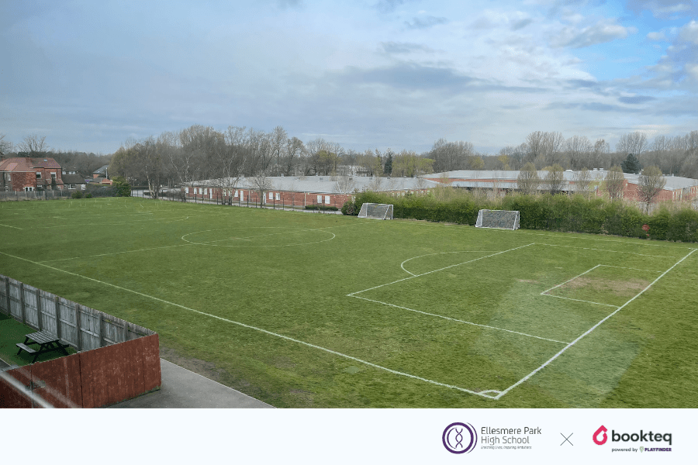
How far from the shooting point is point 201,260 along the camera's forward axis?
22.5 meters

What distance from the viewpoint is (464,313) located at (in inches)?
571

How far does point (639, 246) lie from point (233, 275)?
24.1 metres

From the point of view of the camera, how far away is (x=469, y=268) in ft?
70.2

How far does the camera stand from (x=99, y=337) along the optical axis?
10125 millimetres

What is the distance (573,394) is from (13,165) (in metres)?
33.7

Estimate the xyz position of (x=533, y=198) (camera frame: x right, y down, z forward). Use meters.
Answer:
(14.79, -2.76, 38.53)

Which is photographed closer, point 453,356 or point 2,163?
point 453,356

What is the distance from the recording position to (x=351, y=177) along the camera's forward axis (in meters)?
66.9

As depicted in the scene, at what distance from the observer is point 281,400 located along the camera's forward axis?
28.8ft

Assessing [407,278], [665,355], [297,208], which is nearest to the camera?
[665,355]

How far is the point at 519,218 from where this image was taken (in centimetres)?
3831

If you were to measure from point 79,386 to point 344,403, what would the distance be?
175 inches

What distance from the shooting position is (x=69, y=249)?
2516 cm

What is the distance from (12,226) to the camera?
115ft

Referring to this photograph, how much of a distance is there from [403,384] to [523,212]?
3174 cm

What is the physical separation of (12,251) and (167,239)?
7.87 metres

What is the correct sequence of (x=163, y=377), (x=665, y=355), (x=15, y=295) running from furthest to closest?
(x=15, y=295), (x=665, y=355), (x=163, y=377)

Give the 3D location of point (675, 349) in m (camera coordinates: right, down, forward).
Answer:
(7.96, 2.85, 11.77)

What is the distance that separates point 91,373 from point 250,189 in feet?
195

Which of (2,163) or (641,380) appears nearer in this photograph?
(641,380)

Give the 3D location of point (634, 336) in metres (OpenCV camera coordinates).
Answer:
(7.48, 2.74, 12.64)

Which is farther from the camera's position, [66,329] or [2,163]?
[2,163]
